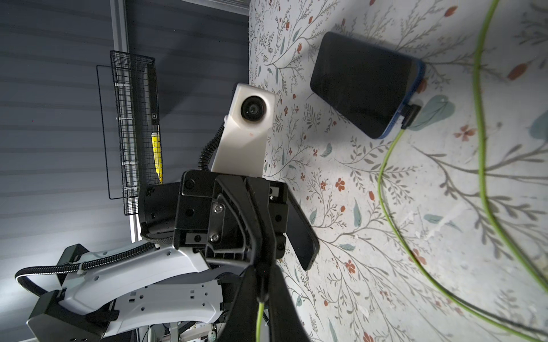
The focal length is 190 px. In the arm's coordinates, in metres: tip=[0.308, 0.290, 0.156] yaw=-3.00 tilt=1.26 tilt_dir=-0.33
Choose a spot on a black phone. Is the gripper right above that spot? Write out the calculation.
Black phone: pixel (366, 79)
Going straight down, the gripper lands at: (449, 241)
Error right in the image ~ -0.068 m
Error up in the image ~ 0.137 m
Image right, in the arm's axes = (cos(yaw), sin(yaw)) = (cos(-3.00), sin(-3.00)) = (-0.990, -0.141)
Image up, in the arm's axes = (-sin(yaw), cos(yaw)) = (0.141, -0.990)
Move = error right * image right + error up * image up = -0.068 * (-0.990, -0.141) + 0.137 * (0.141, -0.990) = (0.087, -0.126) m
Target = tip + move = (0.308, 0.290) + (0.087, -0.126) = (0.395, 0.164) m
Distance to move = sqrt(0.087**2 + (-0.126)**2) = 0.153 m
Lined up (within 0.02 m)? 0.153 >= 0.02, so no
